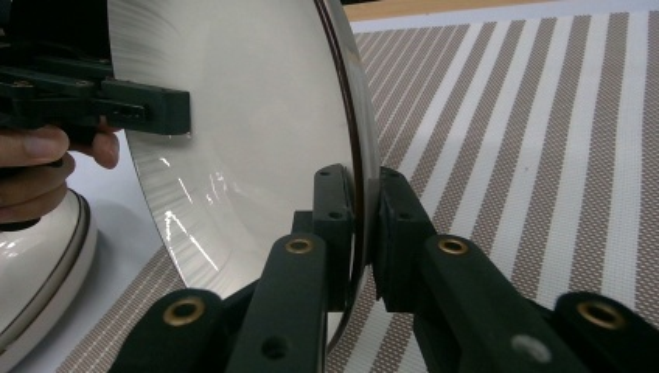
Does the plate at (249, 100) lie farther from the camera than the point at (378, 80)? True or false? False.
Check whether the distance from the camera to the point at (342, 122) exceeds 9 inches. True or false? False.
Depth reading at the point at (652, 263)? Approx. 5.7 inches.
what depth is the point at (291, 190) at Approx. 5.9 inches.
How far off is the point at (117, 112) from whoever took this picture? Approx. 6.7 inches.
How far from the camera would you say the point at (445, 191) is? Approx. 7.9 inches.
